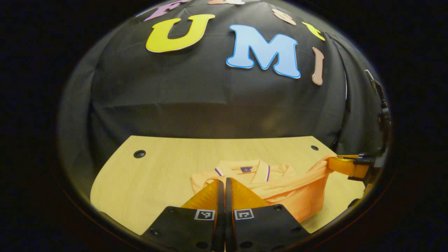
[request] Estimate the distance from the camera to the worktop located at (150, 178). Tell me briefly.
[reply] 263 mm from the camera.
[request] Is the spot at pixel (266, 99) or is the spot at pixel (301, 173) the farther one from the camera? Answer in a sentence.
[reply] The farther one is the spot at pixel (266, 99).
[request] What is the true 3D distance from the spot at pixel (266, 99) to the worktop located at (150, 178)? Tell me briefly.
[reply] Straight line: 596 mm.
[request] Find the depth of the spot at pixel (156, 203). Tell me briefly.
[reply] About 188 mm from the camera.
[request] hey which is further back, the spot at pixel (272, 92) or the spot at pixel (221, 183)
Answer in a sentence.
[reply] The more distant is the spot at pixel (272, 92).
